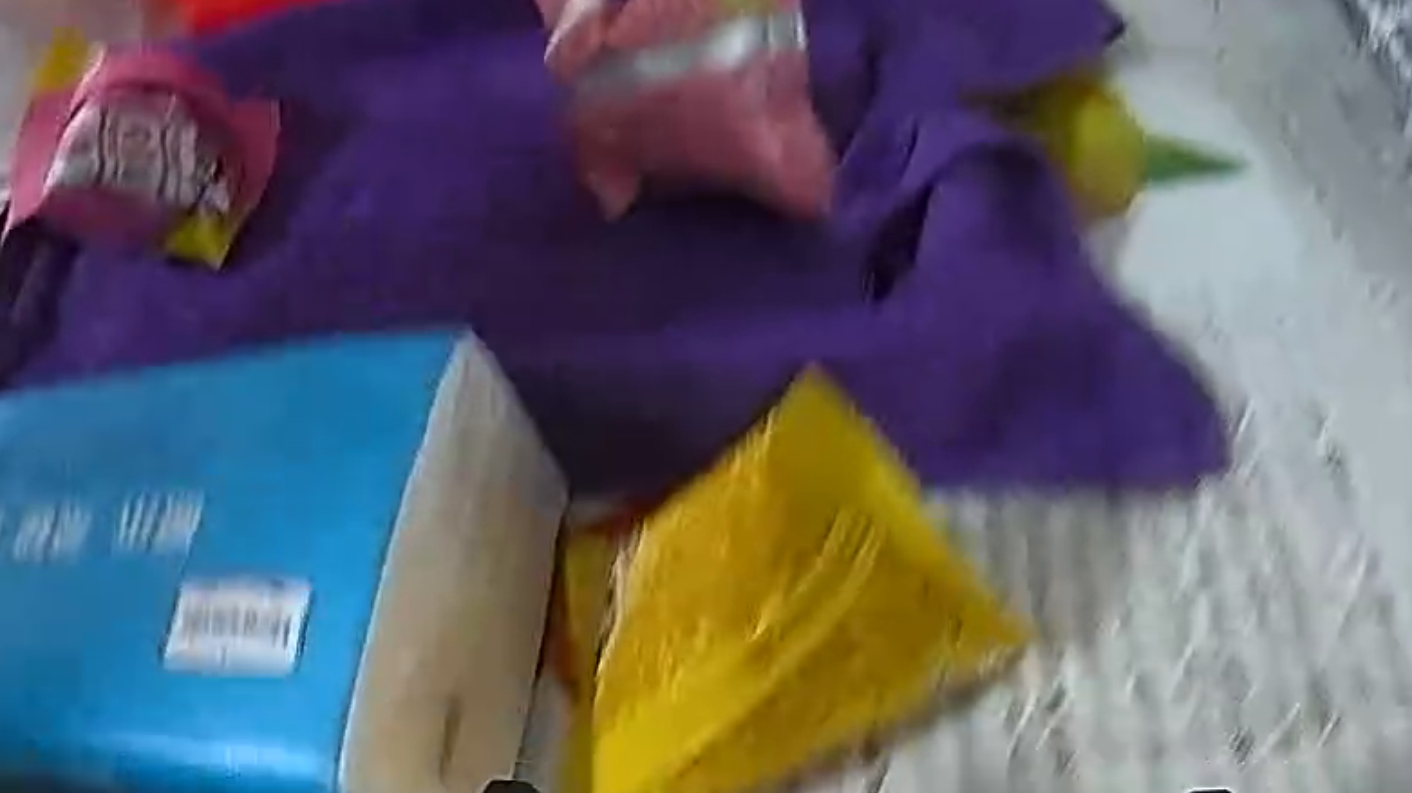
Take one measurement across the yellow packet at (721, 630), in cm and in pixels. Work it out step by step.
Actual span ≈ 4.9 cm
Opposite edges: (644, 512), (815, 774)
Apparent span = sqrt((815 - 644)^2 + (774 - 512)^2) = 313 px
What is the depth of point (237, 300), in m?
0.29
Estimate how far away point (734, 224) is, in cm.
26.2
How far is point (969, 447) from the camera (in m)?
0.21
